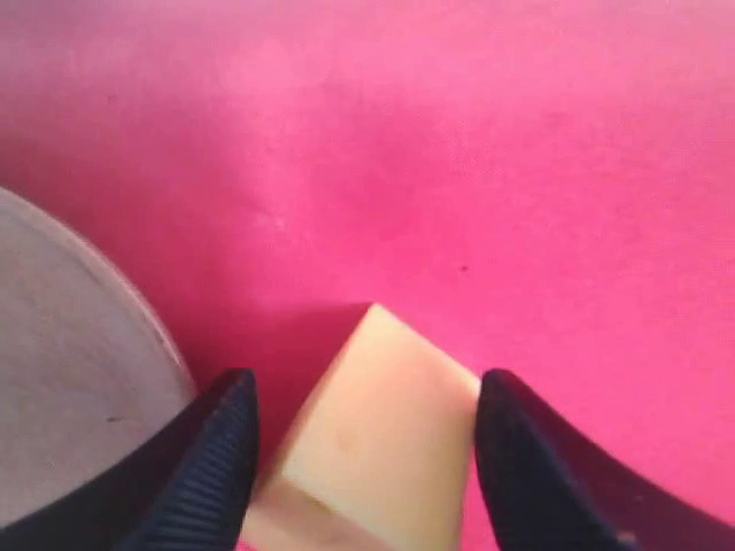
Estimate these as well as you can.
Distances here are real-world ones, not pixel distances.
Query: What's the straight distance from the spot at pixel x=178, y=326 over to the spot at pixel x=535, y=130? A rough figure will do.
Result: about 0.09 meters
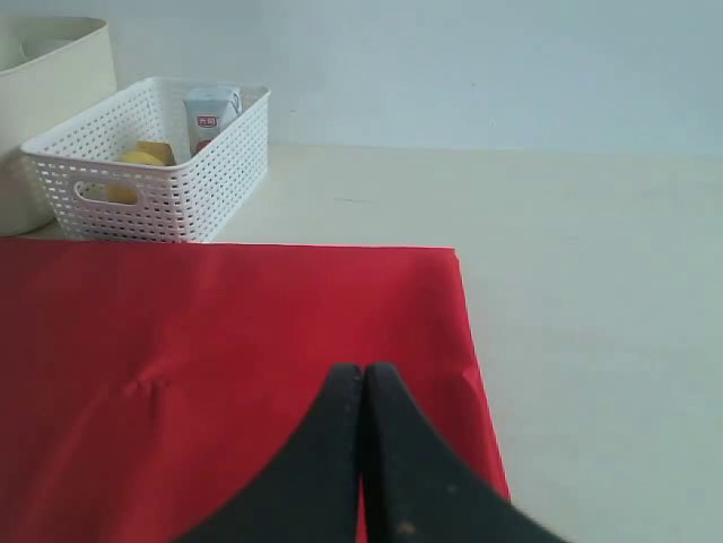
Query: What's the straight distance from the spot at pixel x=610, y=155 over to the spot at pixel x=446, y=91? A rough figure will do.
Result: about 0.21 meters
